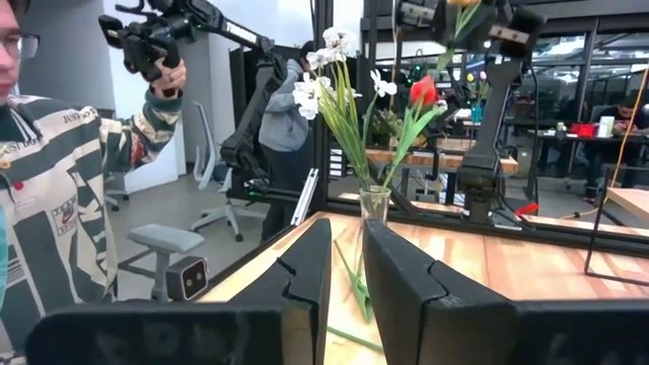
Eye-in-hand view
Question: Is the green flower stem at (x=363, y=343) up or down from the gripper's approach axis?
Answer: down

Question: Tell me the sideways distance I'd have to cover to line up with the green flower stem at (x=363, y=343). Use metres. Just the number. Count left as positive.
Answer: -0.03

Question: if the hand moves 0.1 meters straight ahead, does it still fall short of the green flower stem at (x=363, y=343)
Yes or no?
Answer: yes

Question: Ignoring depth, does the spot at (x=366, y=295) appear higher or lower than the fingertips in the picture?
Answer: lower

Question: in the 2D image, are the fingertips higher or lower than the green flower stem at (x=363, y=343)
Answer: higher

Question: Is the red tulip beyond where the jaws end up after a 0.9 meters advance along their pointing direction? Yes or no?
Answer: no

